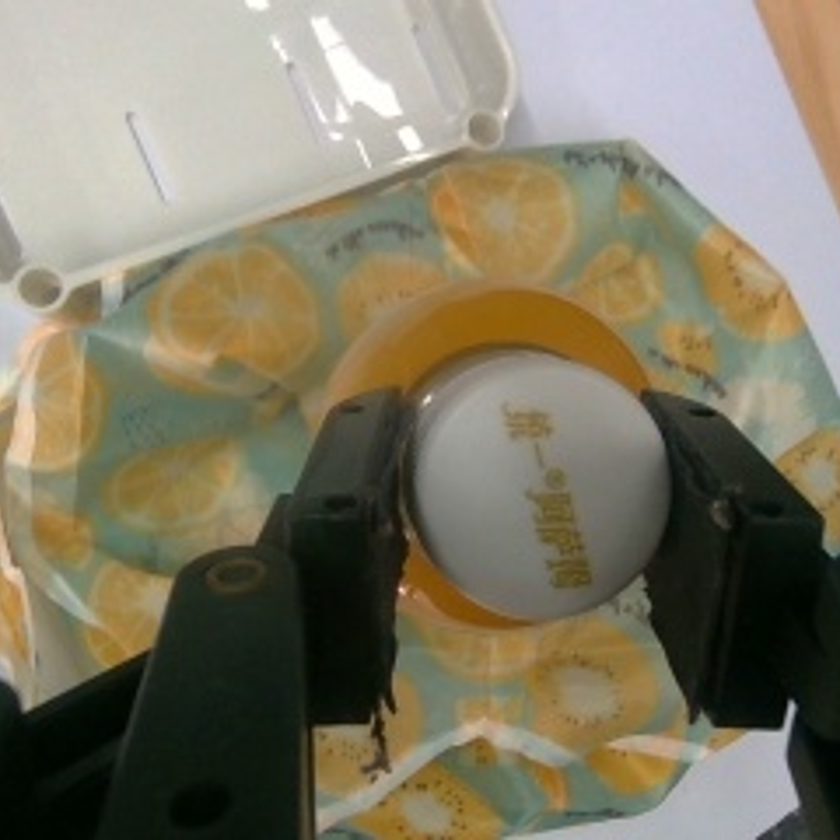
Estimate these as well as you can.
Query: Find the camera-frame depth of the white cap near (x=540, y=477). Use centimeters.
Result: 9.1 centimeters.
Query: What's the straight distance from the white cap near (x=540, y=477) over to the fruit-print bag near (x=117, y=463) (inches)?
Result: 7.6 inches.
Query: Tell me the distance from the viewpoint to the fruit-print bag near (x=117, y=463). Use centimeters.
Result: 24.5 centimeters.
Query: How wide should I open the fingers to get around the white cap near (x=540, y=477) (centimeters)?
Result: 3.2 centimeters.
